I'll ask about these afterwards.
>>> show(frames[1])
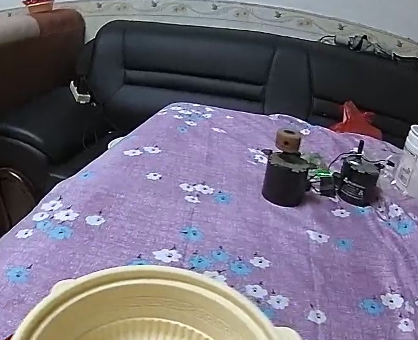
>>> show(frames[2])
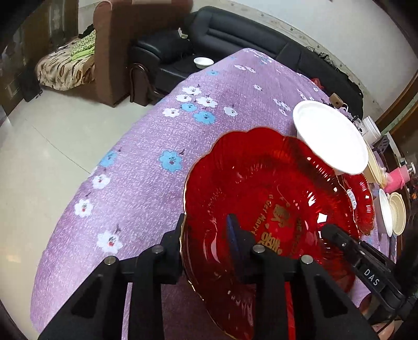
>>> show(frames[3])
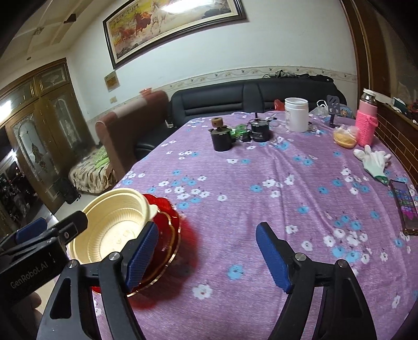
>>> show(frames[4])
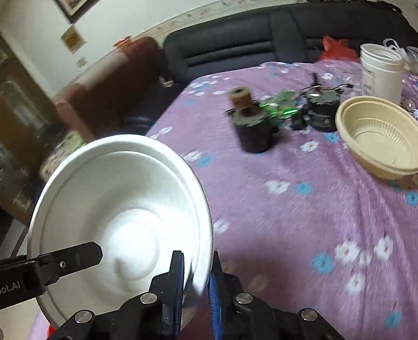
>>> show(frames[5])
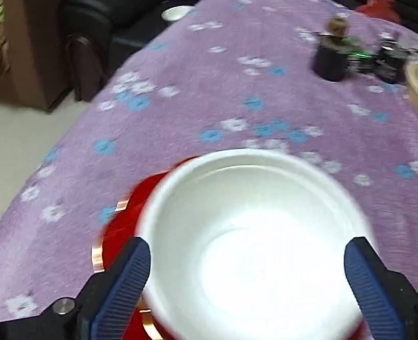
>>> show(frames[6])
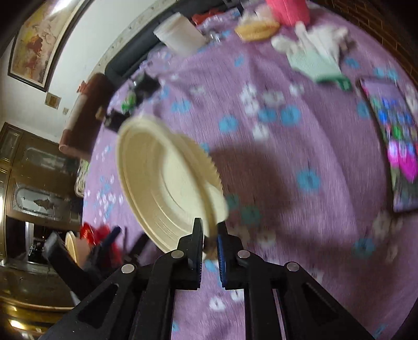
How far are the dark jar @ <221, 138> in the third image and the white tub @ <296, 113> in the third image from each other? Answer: Straight-line distance, the dark jar @ <221, 138> in the third image to the white tub @ <296, 113> in the third image: 0.26 m.
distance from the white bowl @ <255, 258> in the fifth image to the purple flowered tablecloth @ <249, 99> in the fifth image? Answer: The segment joining the white bowl @ <255, 258> in the fifth image and the purple flowered tablecloth @ <249, 99> in the fifth image has a length of 0.24 m.
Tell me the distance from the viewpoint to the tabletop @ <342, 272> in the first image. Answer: The depth at the tabletop @ <342, 272> in the first image is 0.39 m.
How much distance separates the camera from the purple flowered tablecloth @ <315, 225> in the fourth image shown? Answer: Measured from the camera, the purple flowered tablecloth @ <315, 225> in the fourth image shown is 0.21 m away.
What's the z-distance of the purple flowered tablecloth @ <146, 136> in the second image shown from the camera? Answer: Along the camera's viewing axis, the purple flowered tablecloth @ <146, 136> in the second image shown is 0.16 m out.
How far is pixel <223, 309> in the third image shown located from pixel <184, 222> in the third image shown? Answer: Measured point to point, pixel <223, 309> in the third image shown and pixel <184, 222> in the third image shown are 0.17 m apart.
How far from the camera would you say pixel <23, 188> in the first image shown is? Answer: The camera is separated from pixel <23, 188> in the first image shown by 1.32 m.
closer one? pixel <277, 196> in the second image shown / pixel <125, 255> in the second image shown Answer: Between pixel <277, 196> in the second image shown and pixel <125, 255> in the second image shown, the one that comes first in depth is pixel <125, 255> in the second image shown.
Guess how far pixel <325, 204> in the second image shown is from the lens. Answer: From where the picture was taken, pixel <325, 204> in the second image shown is about 0.16 m away.
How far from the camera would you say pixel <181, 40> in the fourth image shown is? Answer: The camera sees pixel <181, 40> in the fourth image shown at a depth of 1.33 m.
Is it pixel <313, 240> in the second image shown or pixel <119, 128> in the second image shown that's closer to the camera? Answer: Looking at pixel <313, 240> in the second image shown and pixel <119, 128> in the second image shown, the camera sits closer to pixel <313, 240> in the second image shown.
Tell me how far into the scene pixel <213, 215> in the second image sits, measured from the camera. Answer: The picture puts pixel <213, 215> in the second image at a depth of 0.13 m.
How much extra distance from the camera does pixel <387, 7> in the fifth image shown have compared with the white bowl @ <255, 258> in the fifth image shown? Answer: Compared with the white bowl @ <255, 258> in the fifth image shown, pixel <387, 7> in the fifth image shown is farther from the lens by 0.76 m.
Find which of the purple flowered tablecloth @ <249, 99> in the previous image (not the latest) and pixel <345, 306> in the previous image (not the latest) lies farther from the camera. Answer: Checking the purple flowered tablecloth @ <249, 99> in the previous image (not the latest) against pixel <345, 306> in the previous image (not the latest), the farther from the camera turns out to be the purple flowered tablecloth @ <249, 99> in the previous image (not the latest).
